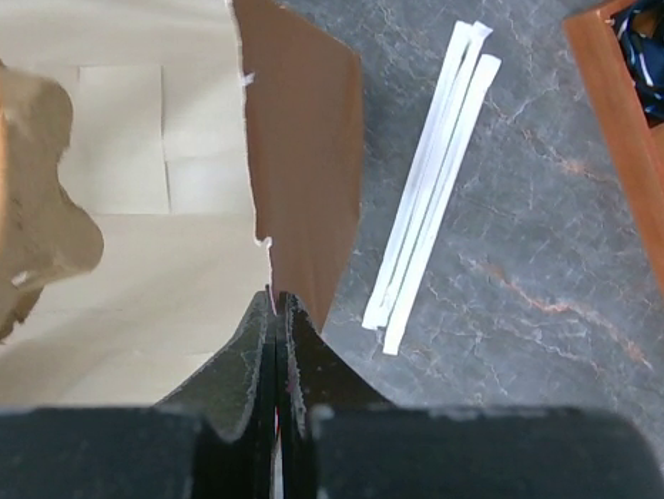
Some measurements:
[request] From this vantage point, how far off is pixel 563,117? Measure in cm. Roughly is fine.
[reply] 43 cm
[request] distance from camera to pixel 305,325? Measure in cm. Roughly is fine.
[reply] 12 cm
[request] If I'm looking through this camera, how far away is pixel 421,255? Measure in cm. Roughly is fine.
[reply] 44 cm
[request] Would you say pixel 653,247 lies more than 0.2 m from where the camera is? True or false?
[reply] true
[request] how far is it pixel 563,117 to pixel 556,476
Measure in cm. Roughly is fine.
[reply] 44 cm
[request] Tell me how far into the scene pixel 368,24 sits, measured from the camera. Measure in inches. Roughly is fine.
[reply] 16 in
